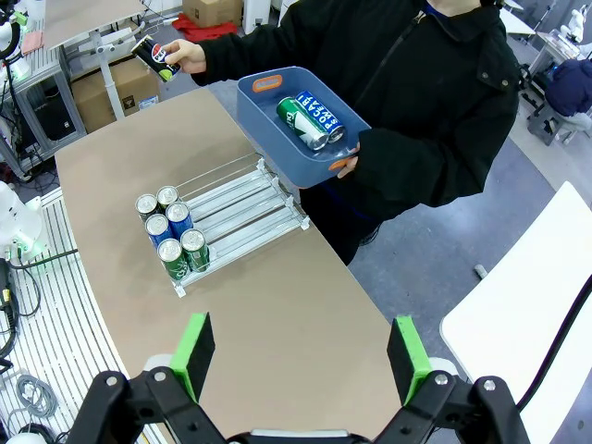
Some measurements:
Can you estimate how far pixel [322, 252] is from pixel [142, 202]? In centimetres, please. Roughly 46.2 centimetres.
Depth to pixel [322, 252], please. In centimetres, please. Roughly 85.6 centimetres.
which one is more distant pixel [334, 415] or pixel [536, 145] Pixel [536, 145].
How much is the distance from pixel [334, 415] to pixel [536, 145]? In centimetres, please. Roughly 348.9 centimetres.
